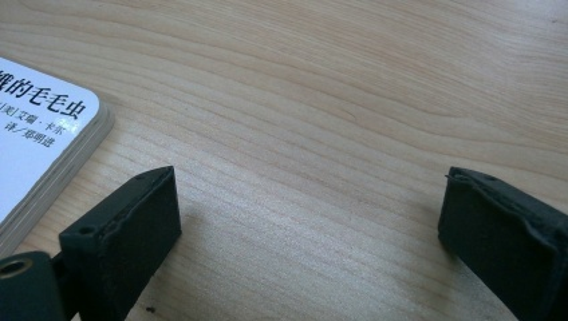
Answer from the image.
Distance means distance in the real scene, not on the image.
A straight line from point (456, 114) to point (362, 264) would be 2.9 inches long.
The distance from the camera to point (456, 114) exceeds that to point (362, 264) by 1.0 inches.
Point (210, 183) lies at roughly 4.2 inches from the camera.
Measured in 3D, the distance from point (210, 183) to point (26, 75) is 3.4 inches.
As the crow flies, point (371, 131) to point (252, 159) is 1.9 inches.
